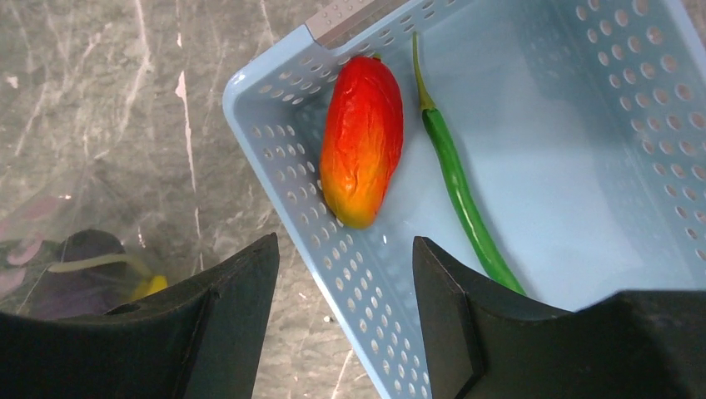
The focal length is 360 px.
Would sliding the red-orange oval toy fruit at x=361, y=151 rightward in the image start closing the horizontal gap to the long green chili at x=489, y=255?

Yes.

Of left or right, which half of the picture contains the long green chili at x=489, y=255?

Right.

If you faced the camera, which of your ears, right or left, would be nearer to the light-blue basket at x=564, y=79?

Left.

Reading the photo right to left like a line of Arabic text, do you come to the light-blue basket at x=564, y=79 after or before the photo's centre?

Before.

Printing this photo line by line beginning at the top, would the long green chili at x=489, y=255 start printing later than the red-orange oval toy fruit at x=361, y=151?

Yes.

